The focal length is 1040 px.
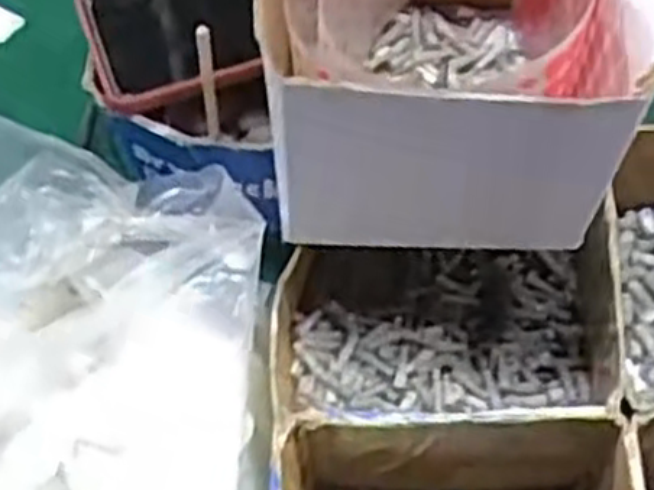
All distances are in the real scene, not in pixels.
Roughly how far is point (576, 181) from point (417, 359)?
0.128 metres

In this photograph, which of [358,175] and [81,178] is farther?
[81,178]

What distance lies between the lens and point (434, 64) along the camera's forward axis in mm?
473

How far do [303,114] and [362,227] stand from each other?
0.083m

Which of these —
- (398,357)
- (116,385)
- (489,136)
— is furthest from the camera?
(398,357)

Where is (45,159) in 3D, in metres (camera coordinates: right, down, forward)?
(-0.114, -0.035, 0.440)

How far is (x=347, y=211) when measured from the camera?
0.415 metres

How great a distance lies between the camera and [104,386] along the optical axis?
16.39 inches

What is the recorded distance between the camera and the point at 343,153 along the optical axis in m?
0.375

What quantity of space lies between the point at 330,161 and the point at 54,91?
1.148ft

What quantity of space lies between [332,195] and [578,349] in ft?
0.519

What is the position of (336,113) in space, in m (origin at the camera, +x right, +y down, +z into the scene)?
(0.003, -0.044, 0.348)

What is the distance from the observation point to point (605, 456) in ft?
1.497

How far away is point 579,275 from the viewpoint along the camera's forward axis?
492 millimetres

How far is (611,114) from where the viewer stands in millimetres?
342

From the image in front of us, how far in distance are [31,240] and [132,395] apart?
8.1cm

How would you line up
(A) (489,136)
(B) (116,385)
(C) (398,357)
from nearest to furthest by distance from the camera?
(A) (489,136), (B) (116,385), (C) (398,357)

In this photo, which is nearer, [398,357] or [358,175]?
[358,175]

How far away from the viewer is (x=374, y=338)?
0.473 metres

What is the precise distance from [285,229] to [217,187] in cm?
3.3

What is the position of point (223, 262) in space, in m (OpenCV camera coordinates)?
(-0.041, 0.007, 0.426)

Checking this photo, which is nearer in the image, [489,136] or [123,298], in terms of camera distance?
[489,136]

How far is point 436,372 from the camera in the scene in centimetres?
47.2
